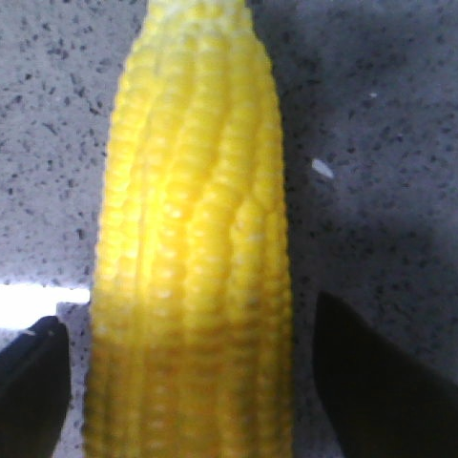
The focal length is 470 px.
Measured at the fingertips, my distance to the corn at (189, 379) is 20 millimeters.
